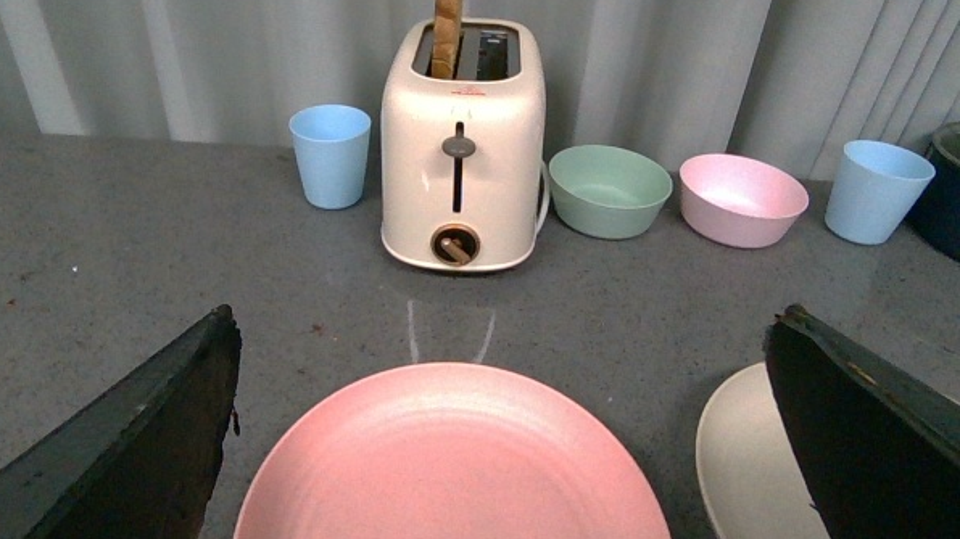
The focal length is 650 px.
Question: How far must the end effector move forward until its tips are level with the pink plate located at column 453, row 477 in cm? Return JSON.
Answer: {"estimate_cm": 18.1}

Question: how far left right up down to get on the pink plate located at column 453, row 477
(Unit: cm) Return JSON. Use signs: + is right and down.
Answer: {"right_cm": -0.3, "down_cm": 28.4}

